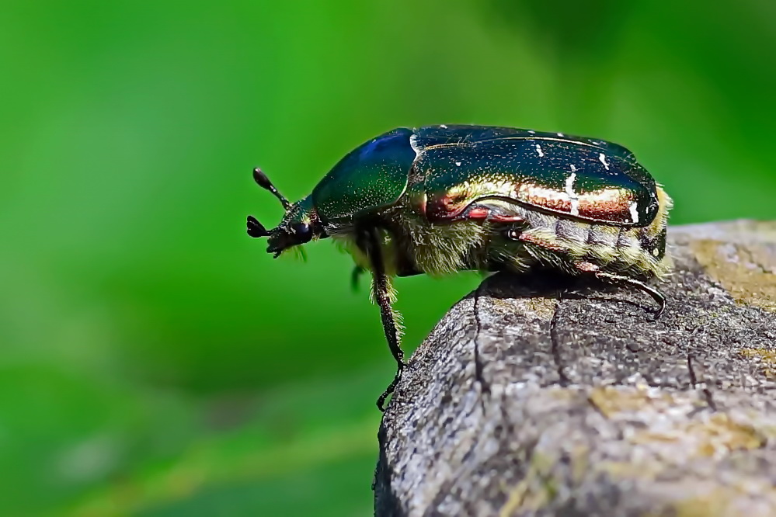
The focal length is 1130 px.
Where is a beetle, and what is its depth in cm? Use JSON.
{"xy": [481, 211], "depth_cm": 5.1}
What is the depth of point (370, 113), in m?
0.065
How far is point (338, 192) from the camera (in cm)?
5.5
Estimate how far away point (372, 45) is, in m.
0.065
